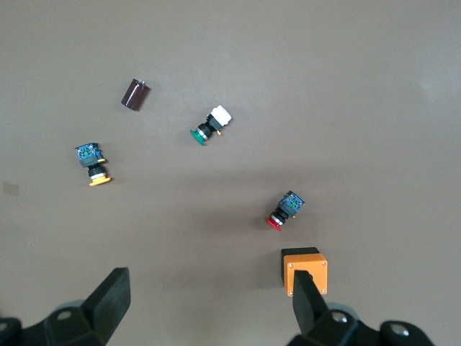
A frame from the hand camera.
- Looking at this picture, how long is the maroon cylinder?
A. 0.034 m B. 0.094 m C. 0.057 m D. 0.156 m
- C. 0.057 m
